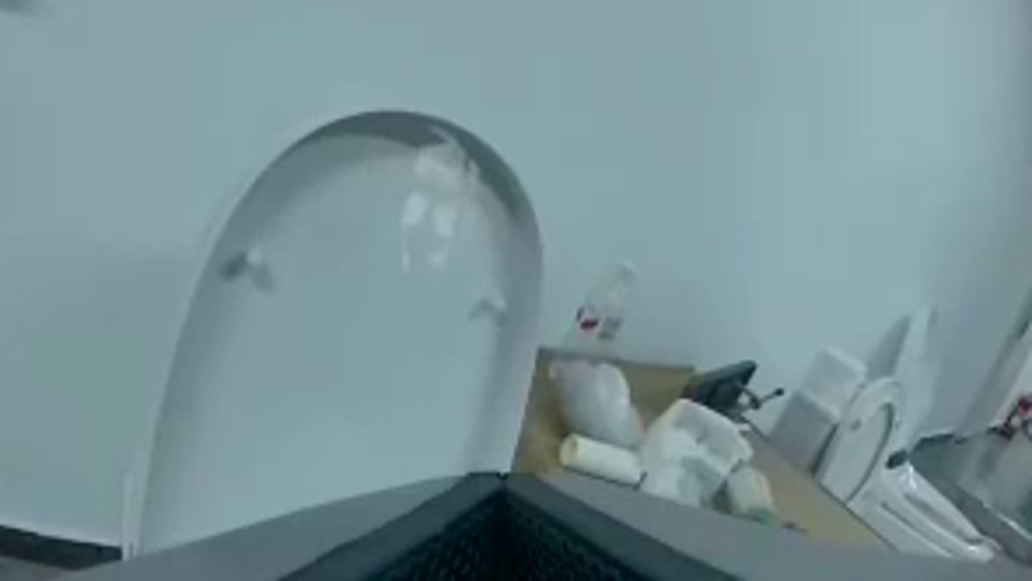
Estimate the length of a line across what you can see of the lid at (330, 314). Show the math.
Actual size ≈ 36.1 cm
Opposite edges: (171, 351), (540, 267)
Size in the image = sqrt((540 - 171)^2 + (351 - 267)^2) = 378 px
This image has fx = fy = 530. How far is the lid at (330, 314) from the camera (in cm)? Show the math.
Depth = focal length * actual size / size in the image = 530 * 36.1 / 378 = 50.6 cm
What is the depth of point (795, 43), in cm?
88.7
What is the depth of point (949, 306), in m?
1.63
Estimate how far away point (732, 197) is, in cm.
94.0
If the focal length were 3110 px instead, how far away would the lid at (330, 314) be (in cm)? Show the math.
Depth = focal length * actual size / size in the image = 3110 * 36.1 / 378 = 297.0 cm
